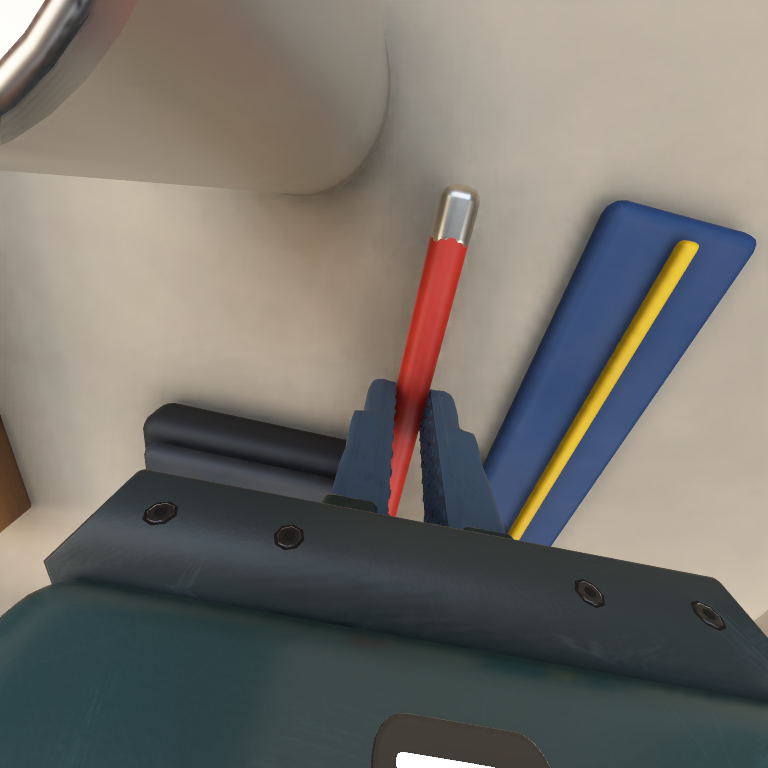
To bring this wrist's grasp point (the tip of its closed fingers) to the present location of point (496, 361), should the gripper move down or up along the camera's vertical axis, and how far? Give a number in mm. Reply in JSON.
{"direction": "up", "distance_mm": 20}

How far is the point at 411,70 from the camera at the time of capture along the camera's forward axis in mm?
119

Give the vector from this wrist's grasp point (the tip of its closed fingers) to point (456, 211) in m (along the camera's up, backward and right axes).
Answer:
(0.067, 0.036, 0.014)

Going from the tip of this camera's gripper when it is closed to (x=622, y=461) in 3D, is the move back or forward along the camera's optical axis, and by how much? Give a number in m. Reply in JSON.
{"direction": "forward", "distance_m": 0.038}

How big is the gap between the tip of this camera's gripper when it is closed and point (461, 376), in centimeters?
3.6

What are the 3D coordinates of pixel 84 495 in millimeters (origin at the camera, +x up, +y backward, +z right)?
(-72, -223, -192)

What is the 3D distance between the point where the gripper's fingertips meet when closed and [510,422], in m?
0.056

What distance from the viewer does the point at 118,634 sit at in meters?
0.040

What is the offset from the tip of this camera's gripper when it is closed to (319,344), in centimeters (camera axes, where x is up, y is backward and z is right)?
(2.8, -1.5, -4.2)

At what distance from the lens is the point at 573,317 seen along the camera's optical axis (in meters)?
0.144

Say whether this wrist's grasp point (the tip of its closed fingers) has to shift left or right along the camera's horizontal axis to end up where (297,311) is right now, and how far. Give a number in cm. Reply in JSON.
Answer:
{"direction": "left", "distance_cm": 5.0}

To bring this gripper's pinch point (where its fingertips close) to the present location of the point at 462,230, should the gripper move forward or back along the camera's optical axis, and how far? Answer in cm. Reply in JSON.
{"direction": "back", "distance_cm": 3.4}

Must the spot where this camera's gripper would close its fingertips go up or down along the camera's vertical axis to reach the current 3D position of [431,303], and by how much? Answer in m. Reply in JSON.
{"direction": "up", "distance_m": 0.039}

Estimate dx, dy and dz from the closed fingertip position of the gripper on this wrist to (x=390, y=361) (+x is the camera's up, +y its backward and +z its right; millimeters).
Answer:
(20, -18, -7)

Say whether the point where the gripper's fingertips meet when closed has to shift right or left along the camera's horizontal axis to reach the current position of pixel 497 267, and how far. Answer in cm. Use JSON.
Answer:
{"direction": "right", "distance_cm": 3.8}

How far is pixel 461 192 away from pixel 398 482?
11.7 cm

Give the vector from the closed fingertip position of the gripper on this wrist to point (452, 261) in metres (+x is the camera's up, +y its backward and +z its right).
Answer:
(0.052, 0.030, 0.013)

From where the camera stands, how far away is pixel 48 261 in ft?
0.510
